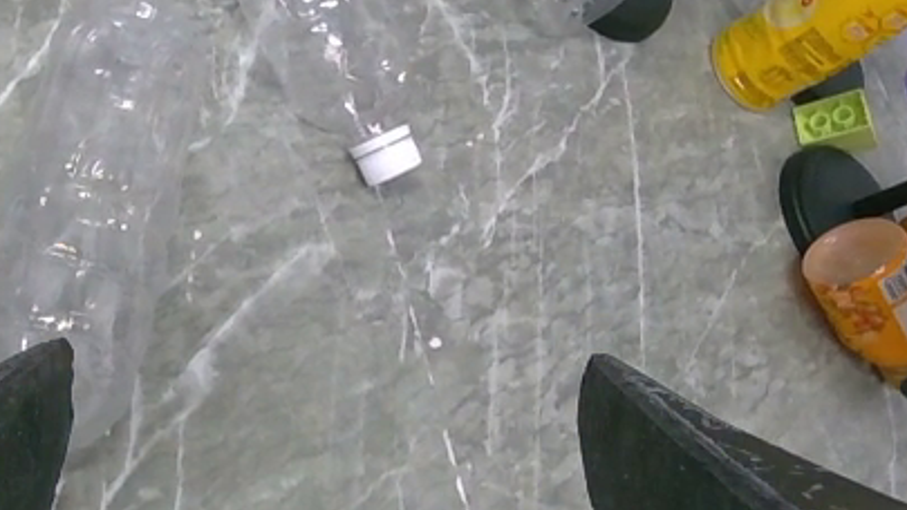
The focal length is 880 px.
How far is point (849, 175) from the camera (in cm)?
63.4
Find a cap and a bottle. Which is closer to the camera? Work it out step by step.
Cap: pixel (386, 157), depth ≈ 42.4 cm
Bottle: pixel (823, 23), depth ≈ 55.9 cm
Depths: 42.4 < 55.9
Closer to the camera: cap
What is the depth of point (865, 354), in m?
0.566
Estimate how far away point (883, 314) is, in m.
0.535
